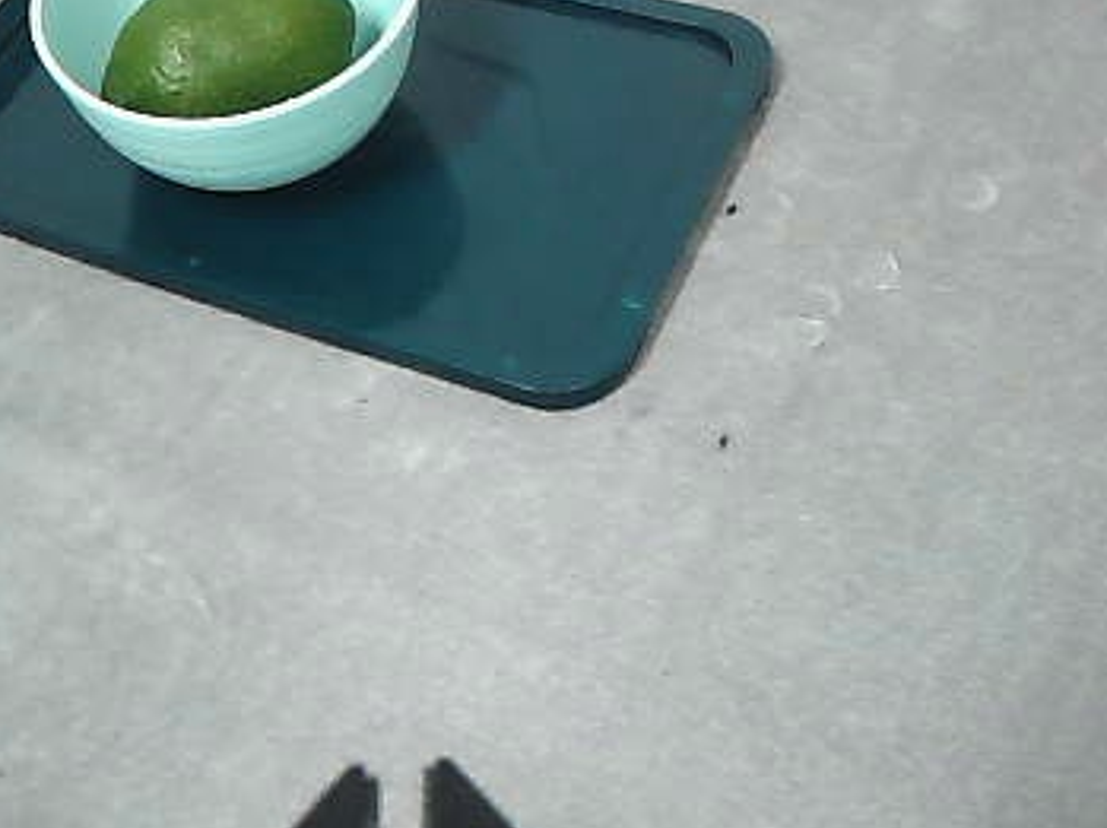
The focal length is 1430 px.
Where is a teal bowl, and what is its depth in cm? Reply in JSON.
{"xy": [306, 109], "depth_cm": 40.5}
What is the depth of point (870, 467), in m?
0.387
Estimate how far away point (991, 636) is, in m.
0.357
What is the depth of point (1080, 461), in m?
0.379
